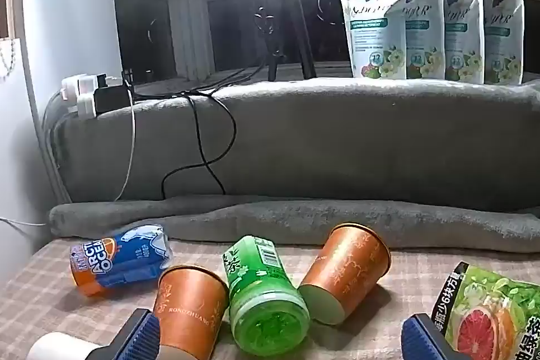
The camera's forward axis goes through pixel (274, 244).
Measured from the camera, what are the coordinates of the orange metal cup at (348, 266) along x forward, y left, z up? Please use cm.
(29.9, -6.3, -3.9)
Give the position of the green bottle in the camera frame (x forward, y left, z up), in cm.
(25.8, 0.7, -6.9)
